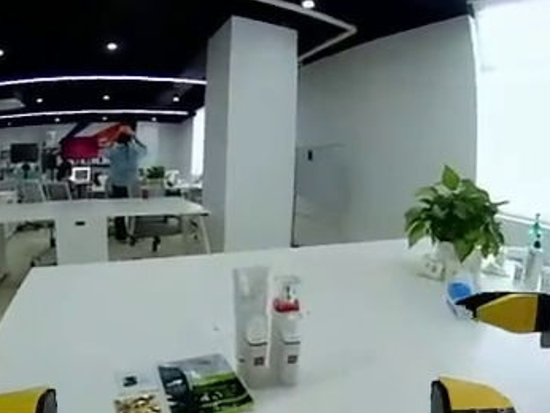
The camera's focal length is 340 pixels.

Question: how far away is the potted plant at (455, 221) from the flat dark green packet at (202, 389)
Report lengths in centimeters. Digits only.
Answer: 91

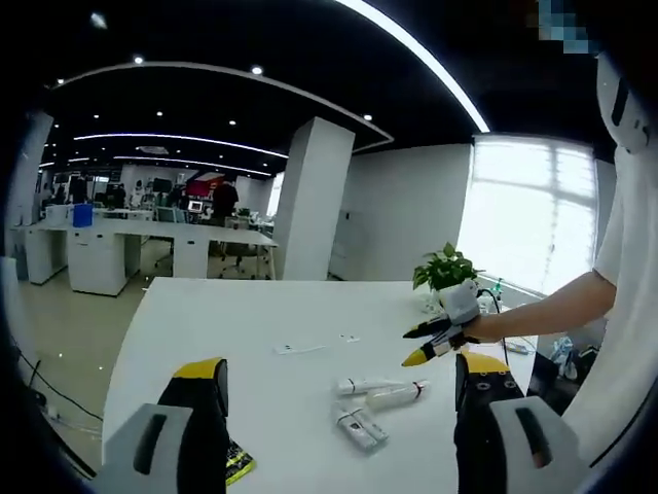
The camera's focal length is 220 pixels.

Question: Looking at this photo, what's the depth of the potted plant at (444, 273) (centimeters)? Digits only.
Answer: 98

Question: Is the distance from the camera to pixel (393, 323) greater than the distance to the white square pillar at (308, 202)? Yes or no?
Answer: no

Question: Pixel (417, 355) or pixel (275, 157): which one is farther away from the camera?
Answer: pixel (275, 157)

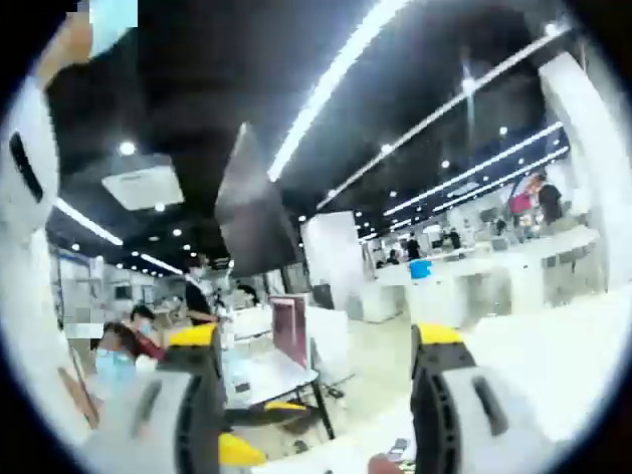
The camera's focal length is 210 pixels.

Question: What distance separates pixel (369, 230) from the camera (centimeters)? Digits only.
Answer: 440

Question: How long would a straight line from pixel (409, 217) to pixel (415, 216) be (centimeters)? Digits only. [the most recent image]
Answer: 14

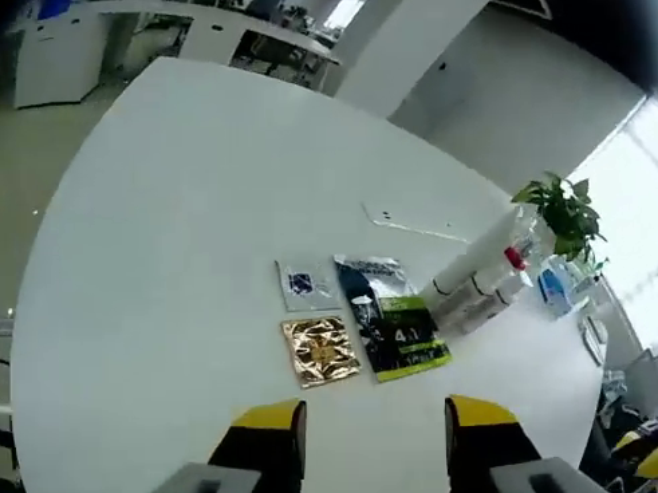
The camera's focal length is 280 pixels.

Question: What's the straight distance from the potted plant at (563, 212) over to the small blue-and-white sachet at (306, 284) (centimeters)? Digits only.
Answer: 101

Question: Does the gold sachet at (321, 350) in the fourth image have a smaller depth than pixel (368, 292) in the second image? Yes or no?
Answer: yes

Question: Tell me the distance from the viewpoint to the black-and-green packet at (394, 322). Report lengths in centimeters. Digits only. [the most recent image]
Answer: 31

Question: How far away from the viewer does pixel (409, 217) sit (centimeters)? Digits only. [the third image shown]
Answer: 414

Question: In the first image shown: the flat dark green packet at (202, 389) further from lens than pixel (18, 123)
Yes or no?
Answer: no

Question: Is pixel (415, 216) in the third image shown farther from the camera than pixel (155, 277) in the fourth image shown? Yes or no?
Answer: yes

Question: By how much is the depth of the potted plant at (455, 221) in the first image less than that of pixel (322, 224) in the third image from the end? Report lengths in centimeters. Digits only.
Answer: 198

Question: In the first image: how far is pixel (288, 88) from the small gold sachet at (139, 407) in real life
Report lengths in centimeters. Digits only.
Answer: 305

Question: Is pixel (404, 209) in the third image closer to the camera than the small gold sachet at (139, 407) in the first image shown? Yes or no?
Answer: no

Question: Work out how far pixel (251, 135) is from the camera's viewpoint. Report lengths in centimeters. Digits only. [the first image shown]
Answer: 294

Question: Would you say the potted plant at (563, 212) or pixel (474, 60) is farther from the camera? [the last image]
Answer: pixel (474, 60)

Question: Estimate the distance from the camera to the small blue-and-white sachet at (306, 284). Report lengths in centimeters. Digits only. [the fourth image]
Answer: 29

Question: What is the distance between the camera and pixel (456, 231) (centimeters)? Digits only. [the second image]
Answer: 234

